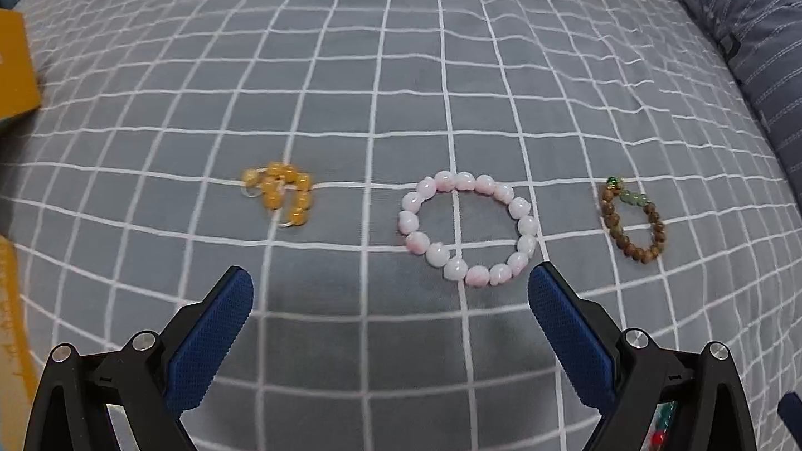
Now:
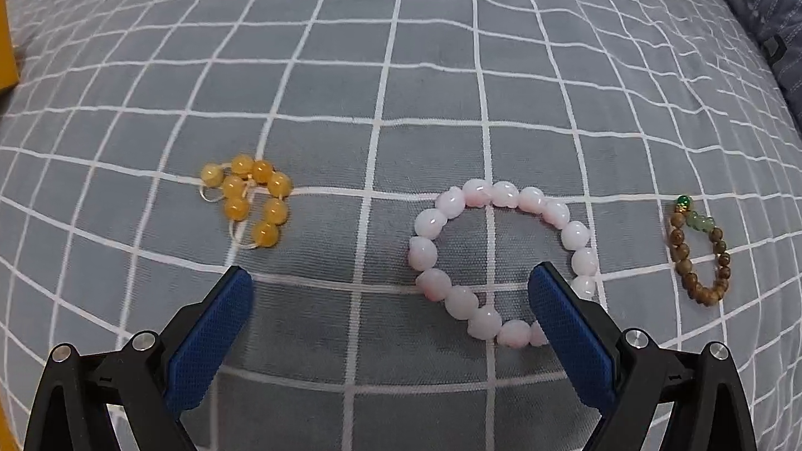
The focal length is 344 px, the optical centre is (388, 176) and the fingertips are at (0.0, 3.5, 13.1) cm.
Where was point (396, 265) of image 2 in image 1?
[391, 232]
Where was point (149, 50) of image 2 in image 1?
[179, 80]
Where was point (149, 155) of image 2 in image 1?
[194, 165]
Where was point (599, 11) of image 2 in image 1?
[551, 33]
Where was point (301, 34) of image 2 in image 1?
[307, 68]
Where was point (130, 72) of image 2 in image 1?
[164, 99]
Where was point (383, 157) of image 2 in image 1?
[377, 159]
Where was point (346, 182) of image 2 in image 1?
[352, 177]
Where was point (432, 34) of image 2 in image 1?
[409, 66]
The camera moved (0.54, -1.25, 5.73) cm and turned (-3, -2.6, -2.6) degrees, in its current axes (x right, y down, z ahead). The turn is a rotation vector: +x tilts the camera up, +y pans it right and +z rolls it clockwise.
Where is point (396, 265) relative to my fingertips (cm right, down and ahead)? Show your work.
In image 1: (391, 232)
Lens distortion: small
With the camera's turn undone = (391, 232) rotated by (3, 2.6, 2.6) degrees = (404, 214)
Parallax in y = 214 − 265 = -51 px
Pixels from centre = 214 − 176 = 38 px
Depth = (focal length × move down − pixels from centre × move ahead) / parallax = (344 × (-1.25) − 38 × 5.73) / (-51) = (-430 − 217.74) / (-51) = -647.74 / (-51) = 12.7 cm
Right of the camera = (x − centre x) × depth / focal length = (396 − 388) × 12.7 / 344 = 0.3 cm
Down from the camera = (y − centre y) × depth / focal length = (265 − 176) × 12.7 / 344 = 3.3 cm
From the fingertips = (right, down, depth) − fingertips = (0.3, 3.3, 12.7) − (0.0, 3.5, 13.1) = (0.3, -0.2, -0.4) cm
Between the fingers? yes
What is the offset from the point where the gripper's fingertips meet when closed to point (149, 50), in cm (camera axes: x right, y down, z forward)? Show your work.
In image 1: (179, 80)
Lens distortion: too large to triangulate
Estimated depth ≈ 17.6 cm
Right of the camera ≈ -15.9 cm
Down from the camera ≈ -8.4 cm
From the fingertips = (right, down, depth) − fingertips = (-15.9, -8.4, 17.6) − (0.0, 3.5, 13.1) = (-15.9, -11.9, 4.5) cm
Between the fingers? no
